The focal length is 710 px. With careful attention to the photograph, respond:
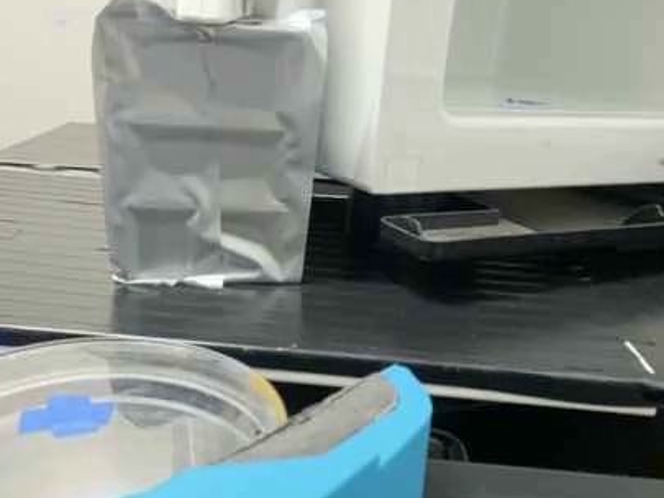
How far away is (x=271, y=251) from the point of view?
322 mm

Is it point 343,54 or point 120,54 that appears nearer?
point 120,54

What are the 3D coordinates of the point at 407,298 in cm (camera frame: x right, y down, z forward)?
(3.3, 2.2, 31.6)

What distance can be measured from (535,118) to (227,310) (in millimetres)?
185

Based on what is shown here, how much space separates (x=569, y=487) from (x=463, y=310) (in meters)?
0.129

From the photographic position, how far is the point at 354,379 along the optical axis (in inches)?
10.29

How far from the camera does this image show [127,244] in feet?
1.018

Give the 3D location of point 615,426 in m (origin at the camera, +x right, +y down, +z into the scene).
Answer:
(0.107, 0.068, 0.273)

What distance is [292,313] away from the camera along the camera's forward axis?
29.4 centimetres

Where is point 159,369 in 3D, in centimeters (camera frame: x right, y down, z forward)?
(-4.7, 3.3, 19.3)

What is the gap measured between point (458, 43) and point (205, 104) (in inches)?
16.18

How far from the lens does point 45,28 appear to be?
1056mm

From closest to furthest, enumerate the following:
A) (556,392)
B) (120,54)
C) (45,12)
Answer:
(556,392)
(120,54)
(45,12)

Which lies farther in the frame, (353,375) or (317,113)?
(317,113)

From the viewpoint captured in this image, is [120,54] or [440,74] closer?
[120,54]

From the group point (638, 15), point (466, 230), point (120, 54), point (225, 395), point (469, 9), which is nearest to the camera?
point (225, 395)

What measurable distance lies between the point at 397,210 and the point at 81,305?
16.4 centimetres

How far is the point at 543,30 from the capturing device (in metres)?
0.616

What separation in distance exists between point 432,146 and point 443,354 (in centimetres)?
11.2

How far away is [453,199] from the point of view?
378 millimetres

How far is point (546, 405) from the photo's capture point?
254mm

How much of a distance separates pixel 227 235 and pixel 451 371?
120 millimetres

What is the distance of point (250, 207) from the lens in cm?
31.5
